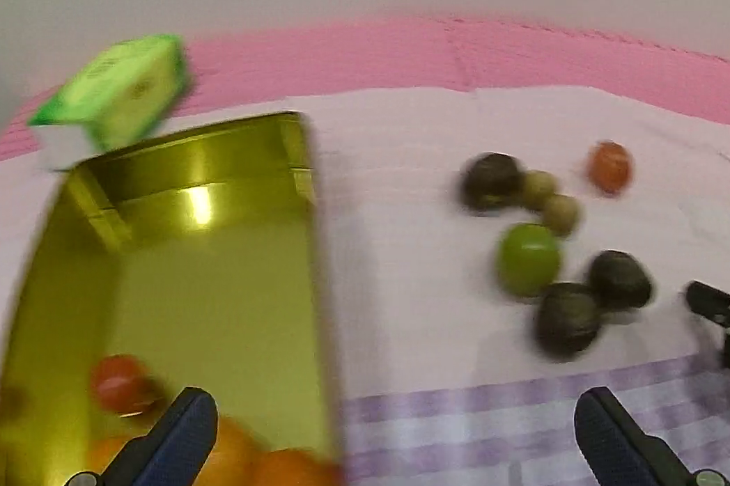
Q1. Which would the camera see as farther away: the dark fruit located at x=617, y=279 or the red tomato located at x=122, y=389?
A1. dark fruit

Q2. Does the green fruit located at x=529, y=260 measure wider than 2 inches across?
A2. no

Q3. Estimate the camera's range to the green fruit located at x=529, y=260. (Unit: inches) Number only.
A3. 8.0

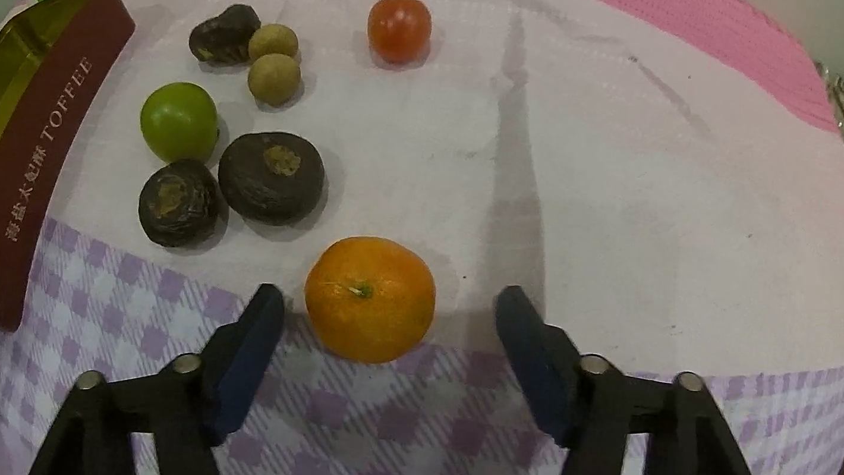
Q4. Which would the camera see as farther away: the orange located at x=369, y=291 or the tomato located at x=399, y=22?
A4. tomato

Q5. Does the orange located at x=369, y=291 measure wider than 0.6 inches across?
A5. yes

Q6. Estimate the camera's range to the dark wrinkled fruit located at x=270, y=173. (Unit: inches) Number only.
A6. 4.9

